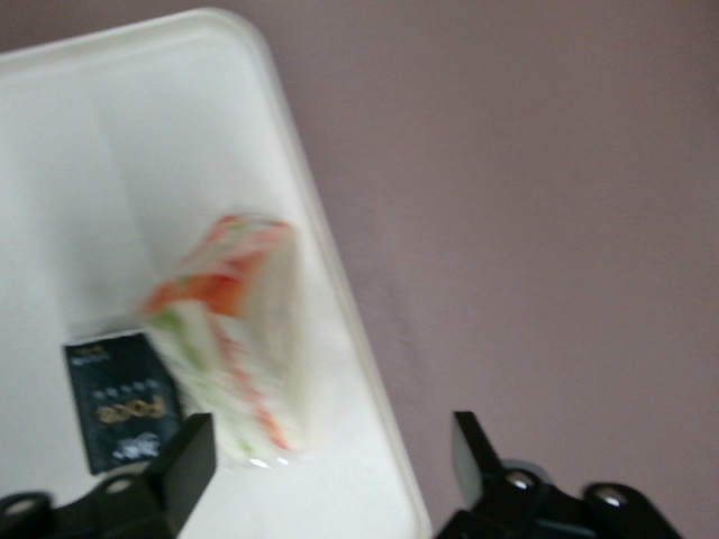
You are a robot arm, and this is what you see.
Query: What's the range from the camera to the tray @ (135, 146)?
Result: Roughly 263 mm
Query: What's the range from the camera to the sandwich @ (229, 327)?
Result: Roughly 201 mm
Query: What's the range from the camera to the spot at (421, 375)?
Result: Roughly 296 mm
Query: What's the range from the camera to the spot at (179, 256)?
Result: Roughly 266 mm
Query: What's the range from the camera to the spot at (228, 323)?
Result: Roughly 200 mm
